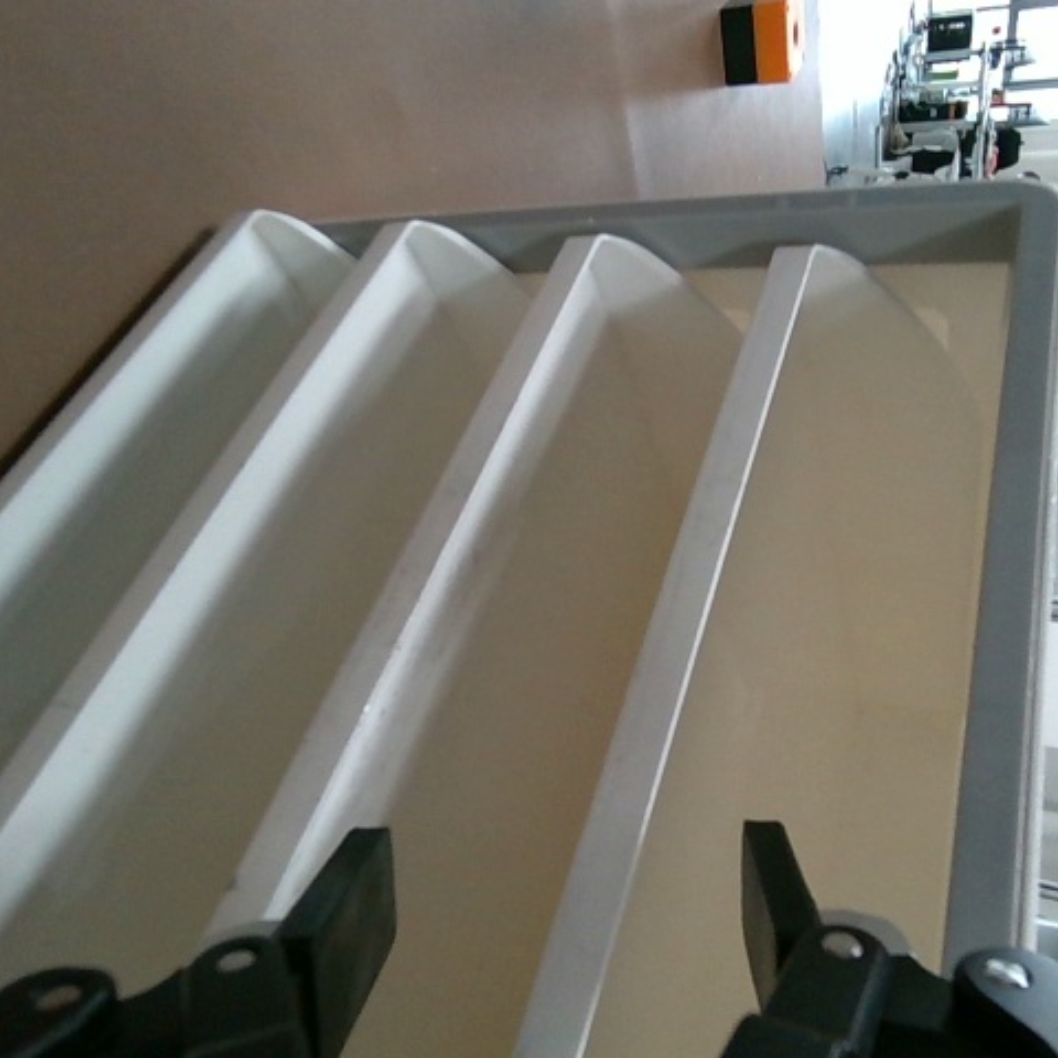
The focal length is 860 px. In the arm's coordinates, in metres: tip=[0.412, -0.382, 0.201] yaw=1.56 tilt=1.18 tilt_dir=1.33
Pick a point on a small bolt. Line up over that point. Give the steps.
Small bolt: at (1001, 970)
Going straight down, the gripper lands at: (352, 802)
Gap right in the picture ~ -0.029 m (measured parallel to the ground, though from here the point appears right of the landing spot)
Gap up in the picture ~ 0.027 m (measured parallel to the ground, though from here the point appears below the landing spot)
Picture right, in the arm's axes = (cos(yaw), sin(yaw)) = (cos(1.56), sin(1.56)) = (0.011, 1.000)
Picture up, in the arm's axes = (-sin(yaw), cos(yaw)) = (-1.000, 0.011)
Move = gap right * picture right + gap up * picture up = -0.029 * (0.011, 1.000) + 0.027 * (-1.000, 0.011) = (-0.027, -0.029) m
Target = tip + move = (0.412, -0.382) + (-0.027, -0.029) = (0.385, -0.411) m
Length of the move = sqrt((-0.027)**2 + (-0.029)**2) = 0.040 m
Lined up already (within 0.02 m)? 0.040 >= 0.02, so no
